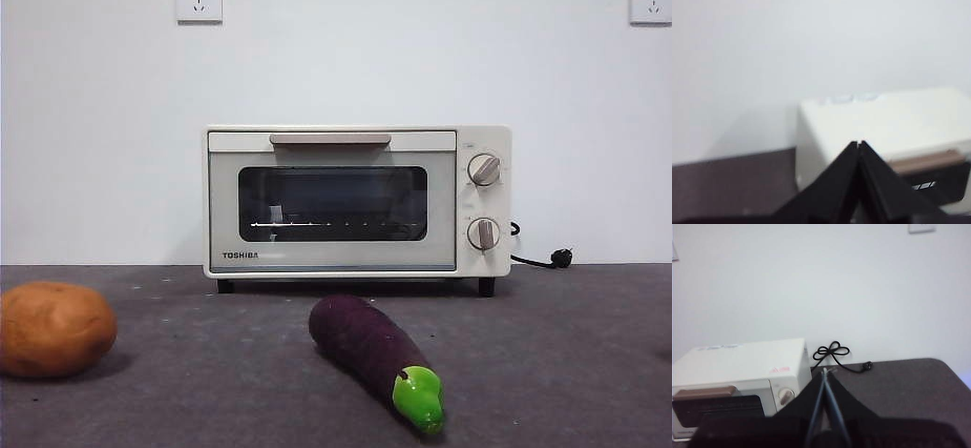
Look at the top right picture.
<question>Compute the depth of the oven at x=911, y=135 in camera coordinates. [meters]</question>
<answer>0.538 meters.</answer>
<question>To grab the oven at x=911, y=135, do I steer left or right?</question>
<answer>Right.</answer>
